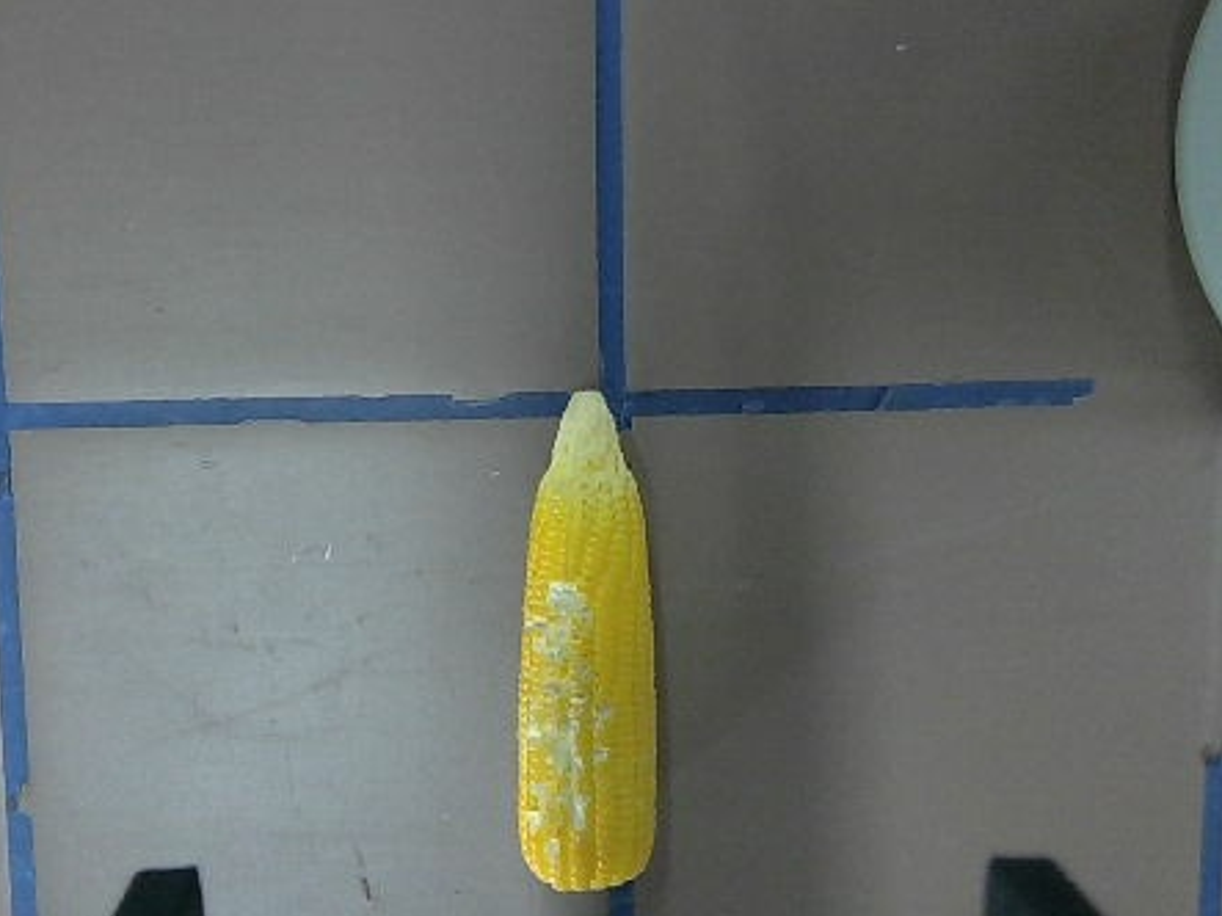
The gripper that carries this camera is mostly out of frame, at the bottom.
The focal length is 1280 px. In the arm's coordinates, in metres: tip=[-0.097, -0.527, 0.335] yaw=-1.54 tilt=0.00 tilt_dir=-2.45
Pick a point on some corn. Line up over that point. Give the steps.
Corn: at (591, 630)
Going straight down, the gripper lands at: (515, 489)
Offset right in the image ≈ 0.027 m
Offset up in the image ≈ -0.050 m
Image right, in the arm's axes = (cos(yaw), sin(yaw)) = (cos(-1.54), sin(-1.54)) = (0.031, -1.000)
Image up, in the arm's axes = (-sin(yaw), cos(yaw)) = (1.000, 0.031)
Move = offset right × image right + offset up × image up = 0.027 × (0.031, -1.000) + (-0.050) × (1.000, 0.031) = (-0.049, -0.029) m
Goal = tip + move = (-0.097, -0.527) + (-0.049, -0.029) = (-0.146, -0.556) m
Length of the move = √((-0.049)² + (-0.029)²) = 0.057 m
Lined up already (within 0.02 m)? 0.057 ≥ 0.02, so no
